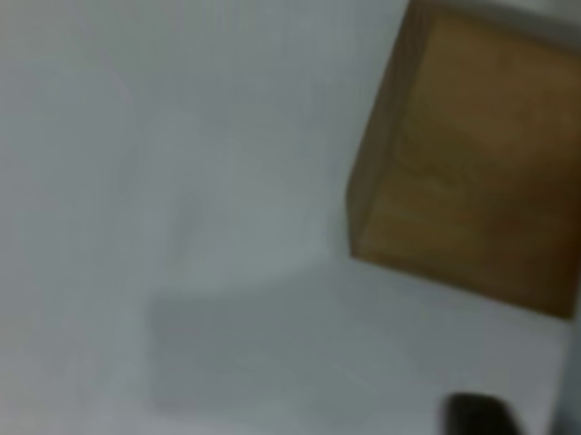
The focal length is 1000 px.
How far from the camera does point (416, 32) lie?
5.09 inches

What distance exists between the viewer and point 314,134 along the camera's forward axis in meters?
0.15

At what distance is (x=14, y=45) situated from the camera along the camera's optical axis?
5.81 inches

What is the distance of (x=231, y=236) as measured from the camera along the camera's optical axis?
0.15 metres

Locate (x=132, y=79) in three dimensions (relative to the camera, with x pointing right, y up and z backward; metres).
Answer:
(-0.023, 0.021, -0.148)

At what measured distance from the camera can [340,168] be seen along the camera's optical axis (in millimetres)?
152

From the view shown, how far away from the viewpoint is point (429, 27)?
121 mm

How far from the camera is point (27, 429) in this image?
0.17 m

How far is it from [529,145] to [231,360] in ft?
0.21

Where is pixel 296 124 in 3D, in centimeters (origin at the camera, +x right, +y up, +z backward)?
(0.1, 1.4, -15.0)

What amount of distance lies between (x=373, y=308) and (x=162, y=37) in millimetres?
53

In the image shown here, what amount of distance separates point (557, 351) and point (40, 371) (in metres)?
0.08

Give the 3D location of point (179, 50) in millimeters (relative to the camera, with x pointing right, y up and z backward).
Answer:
(-16, 25, -147)

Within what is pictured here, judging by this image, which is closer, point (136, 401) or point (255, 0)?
point (255, 0)

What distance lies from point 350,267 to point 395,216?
0.106ft

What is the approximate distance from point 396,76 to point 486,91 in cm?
1.6

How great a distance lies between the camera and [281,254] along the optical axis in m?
0.16

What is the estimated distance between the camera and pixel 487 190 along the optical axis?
12.3cm
